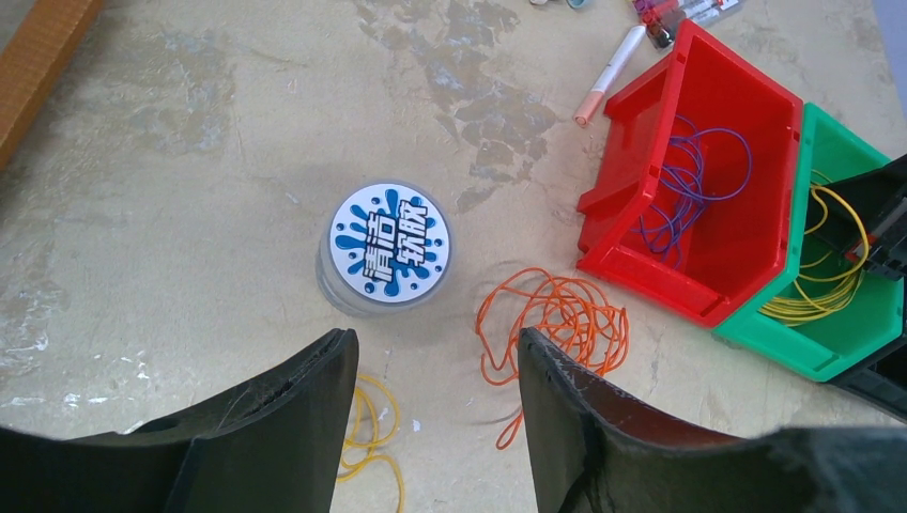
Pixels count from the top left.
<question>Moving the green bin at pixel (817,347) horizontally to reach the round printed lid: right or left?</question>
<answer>Left.</answer>
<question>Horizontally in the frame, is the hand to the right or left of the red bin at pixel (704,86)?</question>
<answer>Left.</answer>
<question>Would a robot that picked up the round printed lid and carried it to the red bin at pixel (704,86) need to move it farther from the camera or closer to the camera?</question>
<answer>Farther.</answer>
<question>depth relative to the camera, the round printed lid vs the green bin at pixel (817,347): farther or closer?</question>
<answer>Closer.</answer>
